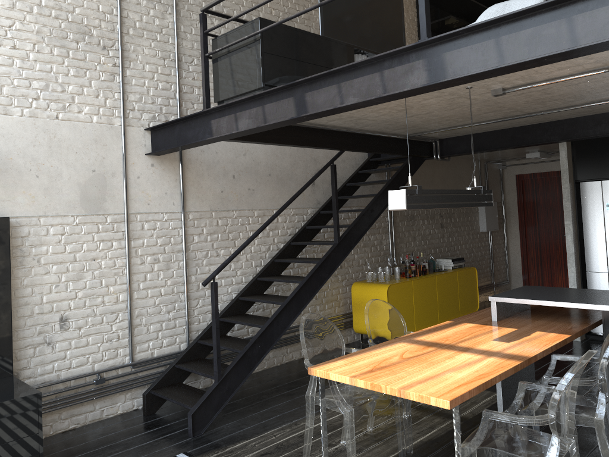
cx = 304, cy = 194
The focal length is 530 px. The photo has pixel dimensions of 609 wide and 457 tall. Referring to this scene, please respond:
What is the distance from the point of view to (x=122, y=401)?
4543mm

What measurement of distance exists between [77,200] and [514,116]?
4002 mm

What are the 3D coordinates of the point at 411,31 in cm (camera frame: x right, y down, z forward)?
(166, -250, 812)

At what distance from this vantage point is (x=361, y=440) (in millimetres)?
3761

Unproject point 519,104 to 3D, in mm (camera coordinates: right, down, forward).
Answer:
(1821, -761, 4458)

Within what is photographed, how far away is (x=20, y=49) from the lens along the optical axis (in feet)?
13.6

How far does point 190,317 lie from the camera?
5.06 metres

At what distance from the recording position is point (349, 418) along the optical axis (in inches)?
121

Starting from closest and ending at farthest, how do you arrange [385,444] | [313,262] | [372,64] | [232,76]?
[372,64], [385,444], [232,76], [313,262]

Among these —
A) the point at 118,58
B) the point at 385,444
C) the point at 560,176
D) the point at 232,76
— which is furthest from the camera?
the point at 560,176

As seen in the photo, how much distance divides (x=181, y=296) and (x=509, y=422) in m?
3.38

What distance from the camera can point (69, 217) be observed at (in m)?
4.34

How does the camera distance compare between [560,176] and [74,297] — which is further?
[560,176]

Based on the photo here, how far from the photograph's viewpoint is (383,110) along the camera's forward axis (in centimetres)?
443

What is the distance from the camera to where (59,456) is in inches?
148

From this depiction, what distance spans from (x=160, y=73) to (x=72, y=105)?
0.92 meters

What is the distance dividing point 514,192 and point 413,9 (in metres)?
4.00

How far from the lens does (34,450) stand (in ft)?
11.2

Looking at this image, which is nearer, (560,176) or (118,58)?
(118,58)

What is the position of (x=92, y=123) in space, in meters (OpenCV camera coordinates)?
(-1.82, -0.61, 4.53)

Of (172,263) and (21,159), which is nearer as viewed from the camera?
(21,159)

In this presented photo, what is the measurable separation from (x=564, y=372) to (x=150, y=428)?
3827 mm

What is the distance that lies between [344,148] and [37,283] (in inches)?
116
